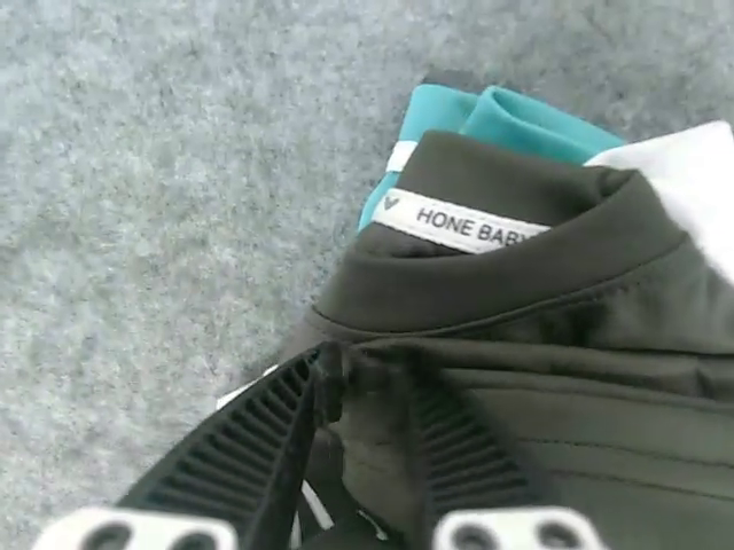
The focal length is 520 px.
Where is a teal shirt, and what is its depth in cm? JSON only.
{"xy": [502, 117], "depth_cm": 13.5}
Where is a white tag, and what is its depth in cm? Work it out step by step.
Position in the image: (442, 222)
Edge pixels: (378, 206), (519, 242)
Size in the image = √((519 − 378)² + (242 − 206)²) = 146 px
True size ≈ 3.2 cm
Depth = focal length × true size ÷ size in the image = 520 × 3.2 ÷ 146 = 11.4 cm
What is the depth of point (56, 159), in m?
0.164
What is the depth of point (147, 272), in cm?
17.3
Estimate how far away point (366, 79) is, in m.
0.167
